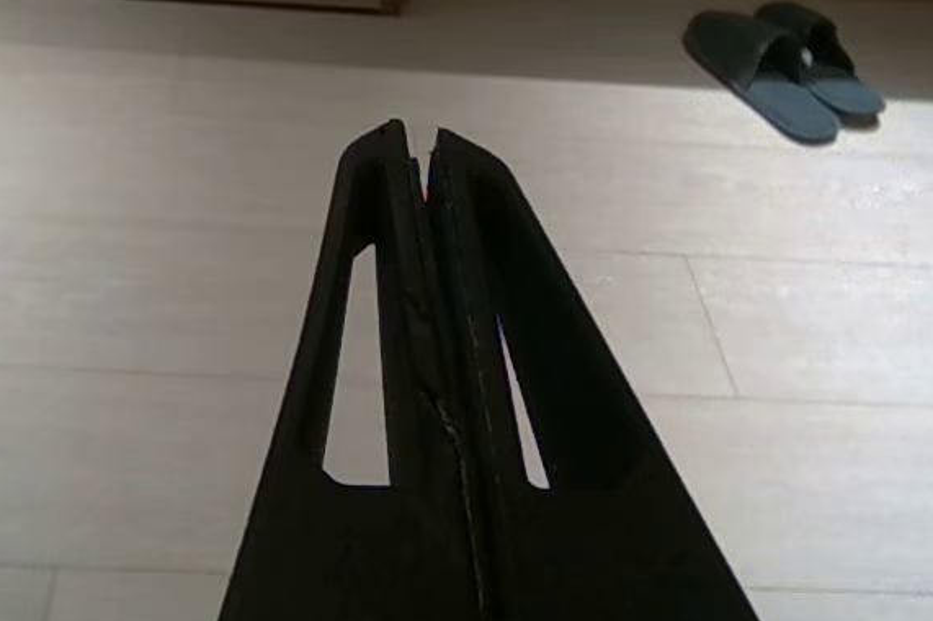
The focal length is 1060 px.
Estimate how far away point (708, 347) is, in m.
1.04
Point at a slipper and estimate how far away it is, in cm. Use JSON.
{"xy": [752, 54], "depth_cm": 138.0}
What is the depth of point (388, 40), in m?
1.41
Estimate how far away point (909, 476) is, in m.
0.94
